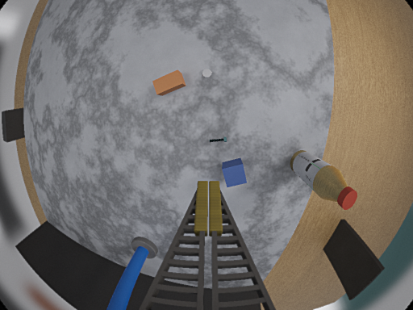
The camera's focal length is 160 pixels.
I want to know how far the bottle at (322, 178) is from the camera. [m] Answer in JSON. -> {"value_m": 0.187}
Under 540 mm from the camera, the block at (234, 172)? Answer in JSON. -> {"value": true}
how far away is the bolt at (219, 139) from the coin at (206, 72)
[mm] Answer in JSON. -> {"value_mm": 135}
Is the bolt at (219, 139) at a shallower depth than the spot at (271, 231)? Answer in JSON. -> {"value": true}
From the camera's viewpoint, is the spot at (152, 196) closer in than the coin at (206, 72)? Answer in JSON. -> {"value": false}
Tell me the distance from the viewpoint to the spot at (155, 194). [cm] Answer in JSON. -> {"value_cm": 36.3}
